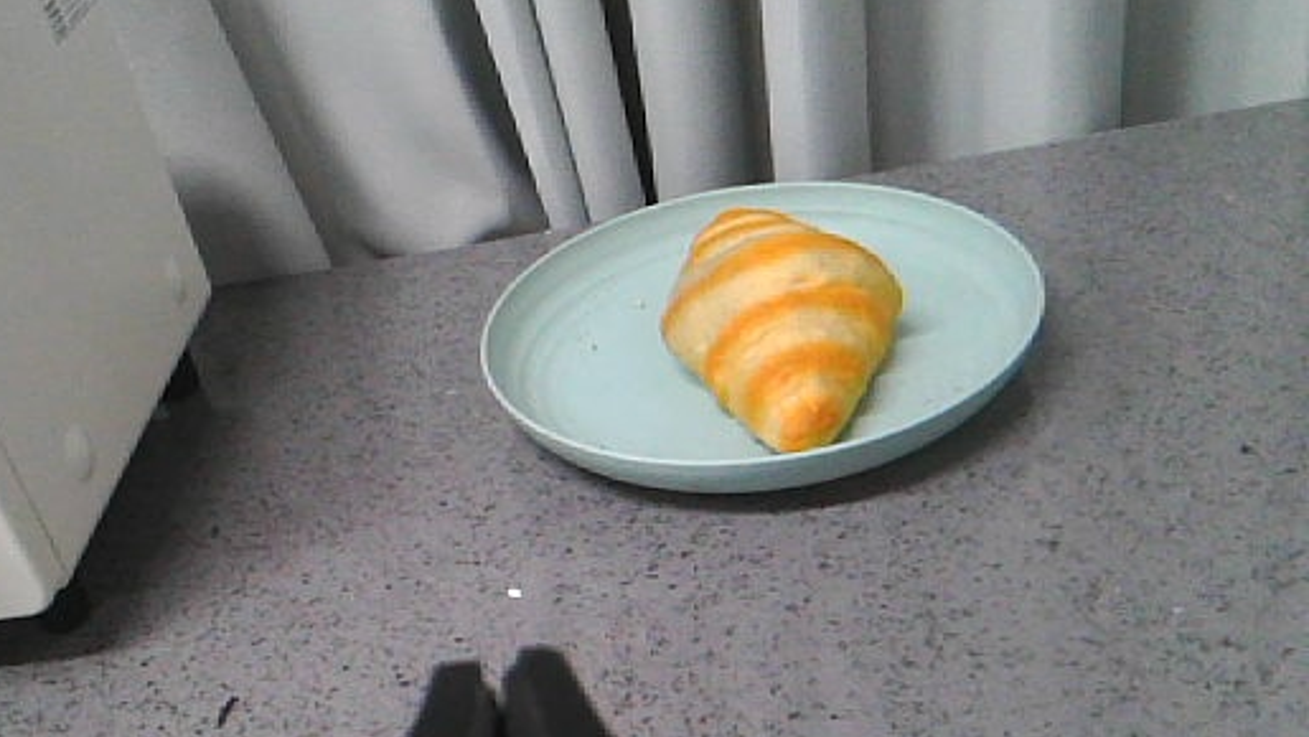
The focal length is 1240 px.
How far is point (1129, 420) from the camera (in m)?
0.397
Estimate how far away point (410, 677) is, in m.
0.370
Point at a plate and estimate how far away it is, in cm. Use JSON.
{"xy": [583, 374], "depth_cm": 48.0}
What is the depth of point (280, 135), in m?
0.618
